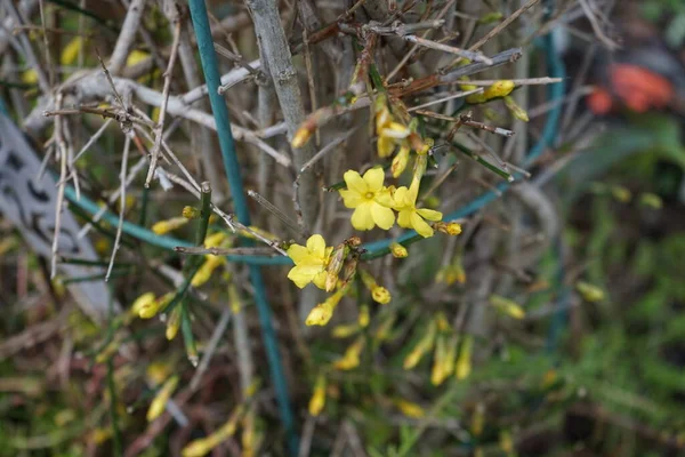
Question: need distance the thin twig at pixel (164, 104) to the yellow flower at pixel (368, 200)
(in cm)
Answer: 9.1 centimeters.

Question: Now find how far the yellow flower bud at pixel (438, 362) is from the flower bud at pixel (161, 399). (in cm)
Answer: 13.0 centimeters.

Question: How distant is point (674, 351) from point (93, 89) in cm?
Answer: 42.0 centimeters.

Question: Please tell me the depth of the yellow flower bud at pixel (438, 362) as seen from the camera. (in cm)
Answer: 46.8 centimeters.

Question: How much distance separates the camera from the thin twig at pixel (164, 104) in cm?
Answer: 37.2 centimeters.

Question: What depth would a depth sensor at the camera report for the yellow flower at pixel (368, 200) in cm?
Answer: 33.6 centimeters.

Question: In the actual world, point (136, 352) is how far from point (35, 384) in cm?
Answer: 7.5 centimeters.

